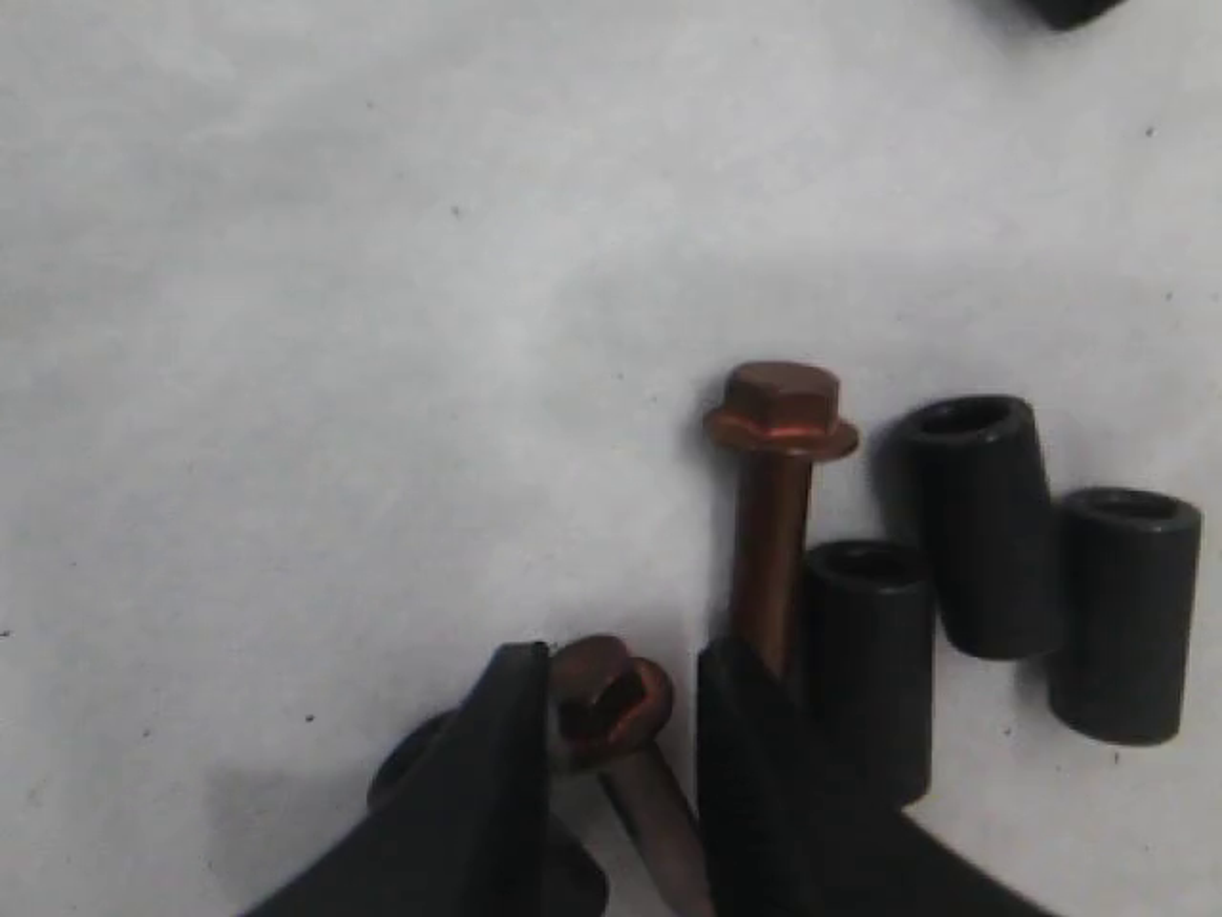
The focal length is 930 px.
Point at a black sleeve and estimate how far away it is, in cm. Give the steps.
Position in the image: (871, 661)
Endpoints: (804, 673), (932, 673)
Size in pixels = 932 - 804 = 128 px
Physical size ≈ 1.7 cm
Depth = focal length · physical size / size in pixels = 930 · 1.7 / 128 = 12.4 cm
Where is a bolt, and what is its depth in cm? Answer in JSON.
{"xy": [611, 692], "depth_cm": 12.1}
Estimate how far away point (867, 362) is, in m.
0.132
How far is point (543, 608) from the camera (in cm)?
13.4
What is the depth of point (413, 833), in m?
0.073
